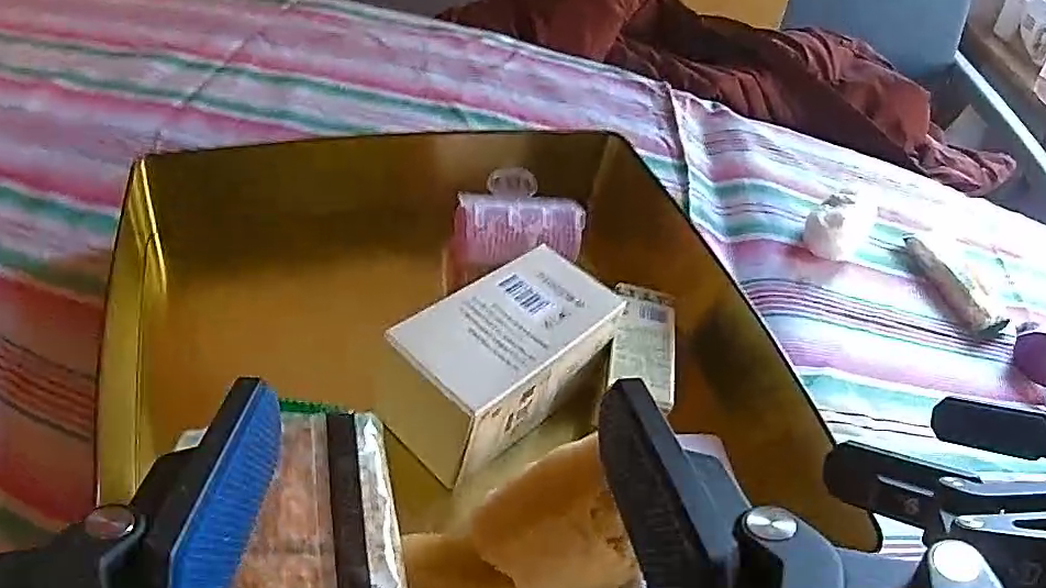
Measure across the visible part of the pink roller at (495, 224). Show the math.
Physical size ~ 7.2 cm
Edge pixels: (450, 236), (580, 203)
Size in pixels = sqrt((580 - 450)**2 + (236 - 203)**2) = 134 px
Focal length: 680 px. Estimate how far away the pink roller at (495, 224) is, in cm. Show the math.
Depth = focal length * physical size / size in pixels = 680 * 7.2 / 134 = 36.5 cm
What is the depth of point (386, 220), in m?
0.378
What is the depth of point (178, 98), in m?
0.452
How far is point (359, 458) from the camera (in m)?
0.202
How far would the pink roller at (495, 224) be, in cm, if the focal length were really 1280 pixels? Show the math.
Depth = focal length * physical size / size in pixels = 1280 * 7.2 / 134 = 68.8 cm
